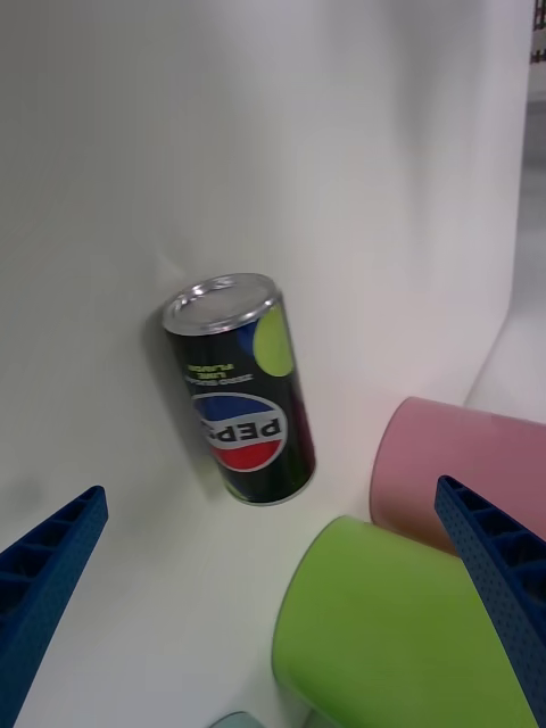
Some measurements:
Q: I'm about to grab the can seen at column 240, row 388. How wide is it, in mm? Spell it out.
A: Forty-eight millimetres
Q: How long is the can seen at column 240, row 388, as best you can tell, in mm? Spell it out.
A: One hundred fifteen millimetres
